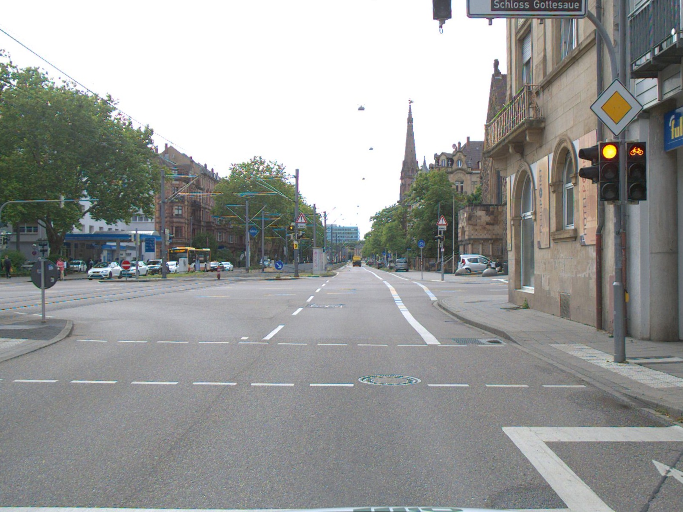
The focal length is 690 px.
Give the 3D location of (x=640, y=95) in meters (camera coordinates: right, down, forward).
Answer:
(5.42, -2.77, 12.26)

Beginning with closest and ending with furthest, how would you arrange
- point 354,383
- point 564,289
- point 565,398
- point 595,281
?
point 565,398 < point 354,383 < point 595,281 < point 564,289

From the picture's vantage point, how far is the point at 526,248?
20.8m

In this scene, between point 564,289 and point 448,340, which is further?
point 564,289

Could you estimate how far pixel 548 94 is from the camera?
1714 centimetres

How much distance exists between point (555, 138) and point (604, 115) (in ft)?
22.7

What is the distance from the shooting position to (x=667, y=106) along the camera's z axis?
11.9m

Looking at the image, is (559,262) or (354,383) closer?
(354,383)

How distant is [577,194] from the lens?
590 inches

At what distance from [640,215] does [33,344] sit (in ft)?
34.8

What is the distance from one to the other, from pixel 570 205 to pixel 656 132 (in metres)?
4.60

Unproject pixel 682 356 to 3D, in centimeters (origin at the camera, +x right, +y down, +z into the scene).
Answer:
(510, 143, 1012)

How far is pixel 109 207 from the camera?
74039 mm

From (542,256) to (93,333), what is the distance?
11.1 m

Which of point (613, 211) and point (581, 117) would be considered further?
point (581, 117)

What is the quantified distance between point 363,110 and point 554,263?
2200cm

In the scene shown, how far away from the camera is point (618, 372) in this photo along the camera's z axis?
899 centimetres

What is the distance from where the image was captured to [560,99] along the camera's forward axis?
52.8 ft

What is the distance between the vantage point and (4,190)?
67.8 metres

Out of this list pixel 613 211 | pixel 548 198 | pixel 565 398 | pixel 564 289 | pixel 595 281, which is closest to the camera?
pixel 565 398

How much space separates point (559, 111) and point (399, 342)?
7335 millimetres

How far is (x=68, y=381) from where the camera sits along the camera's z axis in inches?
322

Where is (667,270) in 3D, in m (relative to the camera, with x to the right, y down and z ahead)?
(5.72, 0.25, 11.87)
